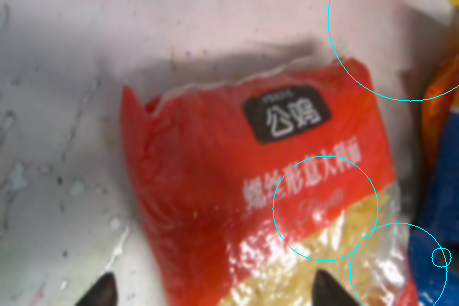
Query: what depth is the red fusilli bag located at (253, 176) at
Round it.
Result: 0.12 meters
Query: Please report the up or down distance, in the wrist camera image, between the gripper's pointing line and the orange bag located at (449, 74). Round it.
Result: 0.02 meters up
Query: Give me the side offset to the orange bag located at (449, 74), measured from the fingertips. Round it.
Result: 0.22 meters right
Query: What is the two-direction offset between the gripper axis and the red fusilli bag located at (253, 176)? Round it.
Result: 0.02 meters right and 0.01 meters up
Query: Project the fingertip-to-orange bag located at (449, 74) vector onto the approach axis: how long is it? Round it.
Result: 0.18 meters
